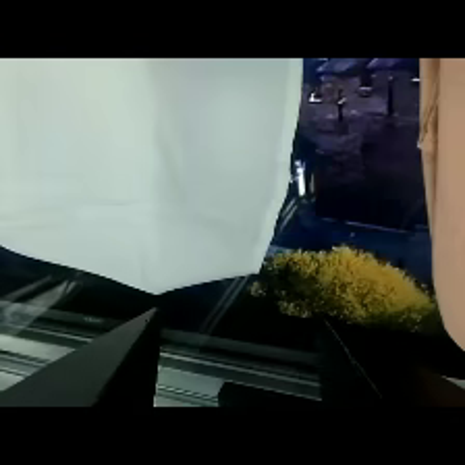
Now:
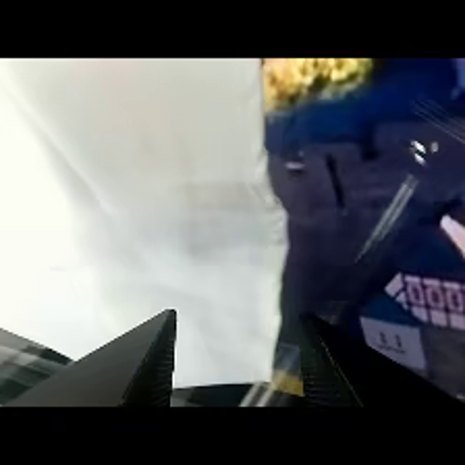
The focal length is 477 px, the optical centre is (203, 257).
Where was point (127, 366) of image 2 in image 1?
on the gripper
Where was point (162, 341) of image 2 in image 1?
on the gripper
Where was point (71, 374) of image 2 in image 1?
on the gripper
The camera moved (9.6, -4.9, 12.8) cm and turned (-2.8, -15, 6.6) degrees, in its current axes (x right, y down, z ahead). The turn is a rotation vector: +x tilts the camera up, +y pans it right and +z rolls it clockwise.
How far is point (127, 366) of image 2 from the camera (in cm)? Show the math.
Match in image 1: it moves with the camera, so can't triangulate
Estimated depth ≈ 12.4 cm
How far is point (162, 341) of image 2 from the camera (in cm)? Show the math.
Match in image 1: it moves with the camera, so can't triangulate
Estimated depth ≈ 14.7 cm
